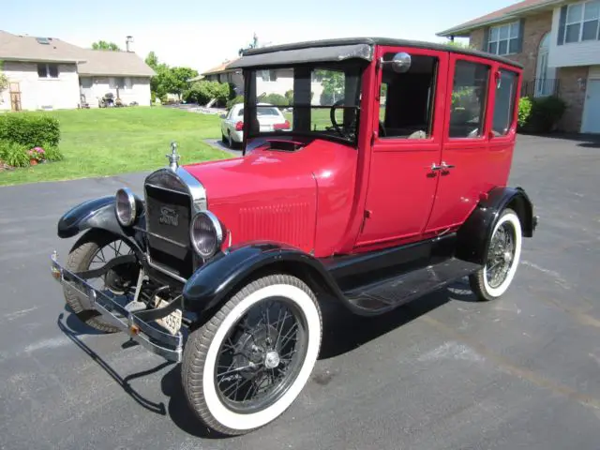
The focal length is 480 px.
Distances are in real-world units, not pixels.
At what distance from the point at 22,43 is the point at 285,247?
1722 inches

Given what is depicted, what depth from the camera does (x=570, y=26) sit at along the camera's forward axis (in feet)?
67.3

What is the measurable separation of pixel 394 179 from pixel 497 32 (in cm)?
2527

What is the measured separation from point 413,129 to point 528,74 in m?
23.0

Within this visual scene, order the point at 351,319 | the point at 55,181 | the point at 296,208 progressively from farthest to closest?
the point at 55,181
the point at 351,319
the point at 296,208

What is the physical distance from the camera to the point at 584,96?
20.3 metres

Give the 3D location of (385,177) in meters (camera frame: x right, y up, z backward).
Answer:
(0.60, 0.33, -3.41)

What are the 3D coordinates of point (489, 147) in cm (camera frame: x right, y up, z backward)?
(164, 67, -419)

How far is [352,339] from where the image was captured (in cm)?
369

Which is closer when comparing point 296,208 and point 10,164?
point 296,208

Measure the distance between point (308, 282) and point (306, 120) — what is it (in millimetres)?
1318

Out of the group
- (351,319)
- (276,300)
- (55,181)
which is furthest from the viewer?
(55,181)

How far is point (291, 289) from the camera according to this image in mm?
2658

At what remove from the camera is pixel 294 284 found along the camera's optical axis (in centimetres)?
267

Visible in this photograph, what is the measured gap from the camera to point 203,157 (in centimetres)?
1392

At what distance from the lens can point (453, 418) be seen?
9.06 feet

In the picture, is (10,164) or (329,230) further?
(10,164)

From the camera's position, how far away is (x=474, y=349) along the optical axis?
357cm

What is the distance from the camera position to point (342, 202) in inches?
130

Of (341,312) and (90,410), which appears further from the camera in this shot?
(341,312)

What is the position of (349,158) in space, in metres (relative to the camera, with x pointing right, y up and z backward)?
(0.33, 0.44, -3.26)

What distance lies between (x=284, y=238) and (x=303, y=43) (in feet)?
4.57

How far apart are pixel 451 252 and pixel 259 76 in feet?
7.29
